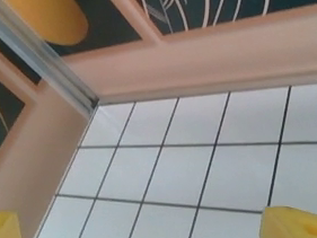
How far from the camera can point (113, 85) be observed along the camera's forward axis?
0.908 metres

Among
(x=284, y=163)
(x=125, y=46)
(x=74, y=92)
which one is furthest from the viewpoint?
(x=74, y=92)

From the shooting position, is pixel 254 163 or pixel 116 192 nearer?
pixel 254 163

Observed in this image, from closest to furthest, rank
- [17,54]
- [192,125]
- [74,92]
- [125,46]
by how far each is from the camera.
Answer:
[192,125]
[125,46]
[17,54]
[74,92]

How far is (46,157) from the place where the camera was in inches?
34.88

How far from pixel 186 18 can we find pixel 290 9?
0.509 feet

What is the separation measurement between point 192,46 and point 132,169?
22.5 centimetres

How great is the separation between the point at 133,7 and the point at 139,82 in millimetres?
207

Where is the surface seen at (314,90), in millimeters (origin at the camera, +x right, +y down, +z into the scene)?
(219, -41, 642)

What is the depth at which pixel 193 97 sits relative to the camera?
0.771 m

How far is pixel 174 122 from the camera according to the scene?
0.761 meters

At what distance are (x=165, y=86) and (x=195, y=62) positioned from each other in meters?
0.095

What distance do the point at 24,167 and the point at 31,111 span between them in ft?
0.357

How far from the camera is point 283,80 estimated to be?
0.684 metres

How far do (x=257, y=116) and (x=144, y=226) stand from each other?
22.9cm

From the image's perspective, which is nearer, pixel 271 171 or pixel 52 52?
pixel 271 171

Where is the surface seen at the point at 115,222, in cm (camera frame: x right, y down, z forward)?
(-6.7, 15.7, 70.0)

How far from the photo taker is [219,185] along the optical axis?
2.089ft

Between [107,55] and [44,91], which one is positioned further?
[44,91]

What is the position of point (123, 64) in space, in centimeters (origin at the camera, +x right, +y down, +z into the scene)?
(-6.6, -10.3, 83.3)

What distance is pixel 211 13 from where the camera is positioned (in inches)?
25.50

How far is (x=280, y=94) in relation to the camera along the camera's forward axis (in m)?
0.671

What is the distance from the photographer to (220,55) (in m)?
0.722
